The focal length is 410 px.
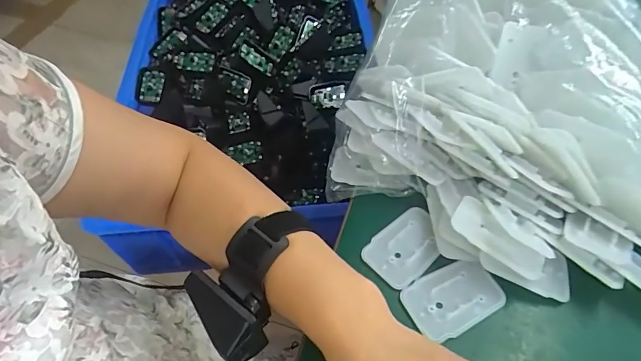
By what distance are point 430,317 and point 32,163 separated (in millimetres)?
259

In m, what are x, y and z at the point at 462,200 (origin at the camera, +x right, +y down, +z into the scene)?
(0.108, 0.015, 0.309)

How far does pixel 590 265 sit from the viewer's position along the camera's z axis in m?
0.286

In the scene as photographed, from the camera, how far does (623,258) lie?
273 mm

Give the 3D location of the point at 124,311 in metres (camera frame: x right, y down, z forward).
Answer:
(-0.175, 0.118, 0.363)

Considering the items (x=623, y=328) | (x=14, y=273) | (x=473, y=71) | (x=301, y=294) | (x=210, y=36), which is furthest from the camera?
(x=210, y=36)

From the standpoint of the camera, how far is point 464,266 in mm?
304

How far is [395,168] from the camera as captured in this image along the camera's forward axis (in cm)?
34.1

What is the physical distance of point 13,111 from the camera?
0.193m

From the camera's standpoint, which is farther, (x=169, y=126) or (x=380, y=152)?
(x=380, y=152)

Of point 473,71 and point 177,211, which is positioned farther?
point 473,71

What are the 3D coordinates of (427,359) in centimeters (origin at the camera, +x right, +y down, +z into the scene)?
(5.8, 9.7, 21.9)

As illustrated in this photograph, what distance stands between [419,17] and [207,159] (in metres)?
0.225

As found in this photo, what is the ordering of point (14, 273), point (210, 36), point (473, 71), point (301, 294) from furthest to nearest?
point (210, 36) > point (473, 71) > point (301, 294) > point (14, 273)

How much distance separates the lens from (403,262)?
31.1 centimetres

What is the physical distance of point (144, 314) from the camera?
0.374 m

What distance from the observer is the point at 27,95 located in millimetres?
203

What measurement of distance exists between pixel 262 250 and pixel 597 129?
250mm

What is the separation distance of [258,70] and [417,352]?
49.0 centimetres

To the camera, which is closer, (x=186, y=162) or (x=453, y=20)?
(x=186, y=162)

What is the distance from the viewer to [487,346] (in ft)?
0.900

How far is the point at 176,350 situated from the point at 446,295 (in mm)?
240

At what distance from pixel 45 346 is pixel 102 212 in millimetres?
111
